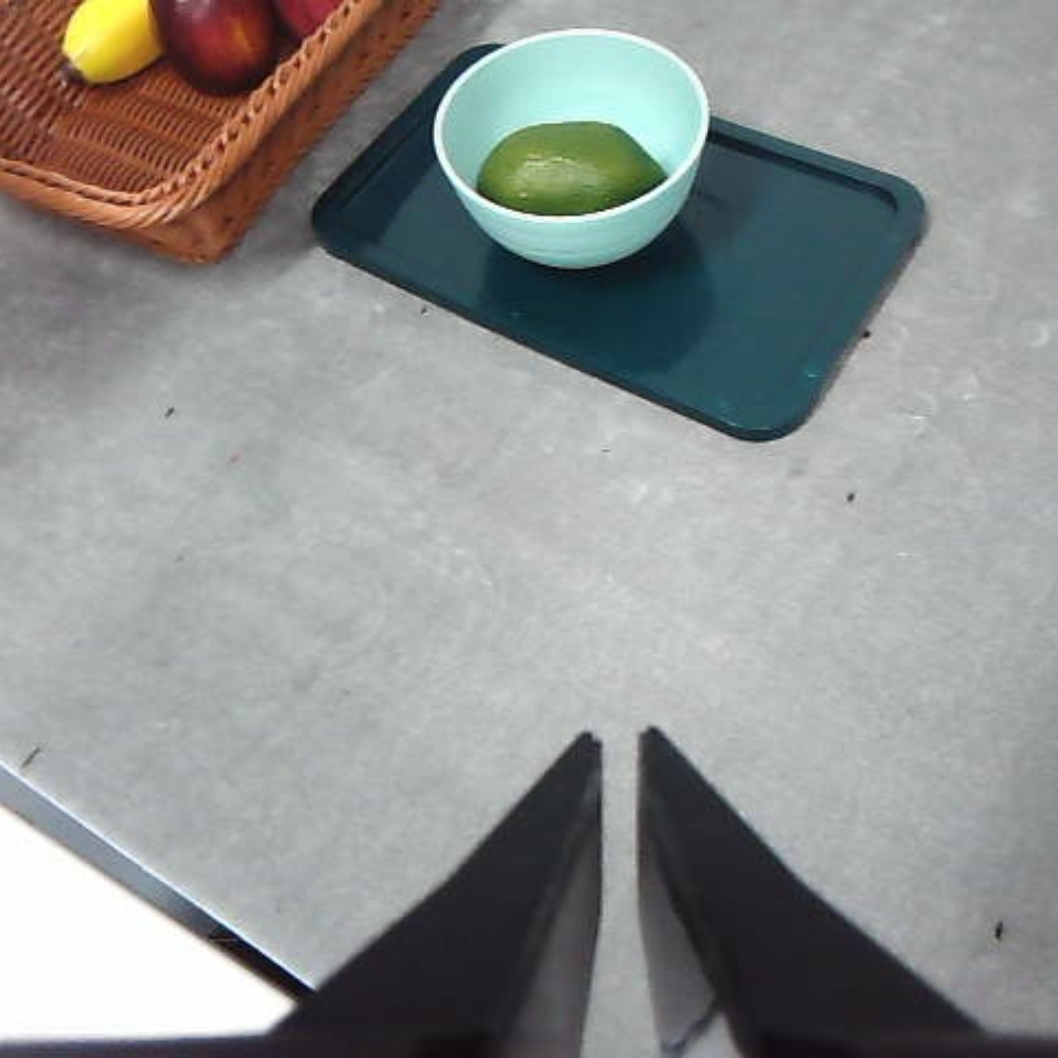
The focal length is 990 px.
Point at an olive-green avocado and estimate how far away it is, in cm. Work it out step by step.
Pixel: (569, 166)
Endpoints: (481, 168), (662, 168)
Size in pixels = 662 - 481 = 181 px
Real size: about 8.0 cm
Distance = focal length * real size / size in pixels = 990 * 8.0 / 181 = 43.8 cm
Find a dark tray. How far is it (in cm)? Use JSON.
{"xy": [774, 289], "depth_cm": 46.0}
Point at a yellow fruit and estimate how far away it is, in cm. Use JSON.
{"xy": [109, 36], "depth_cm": 51.8}
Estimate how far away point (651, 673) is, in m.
0.376
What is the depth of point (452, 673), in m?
0.380
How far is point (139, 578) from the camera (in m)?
0.407
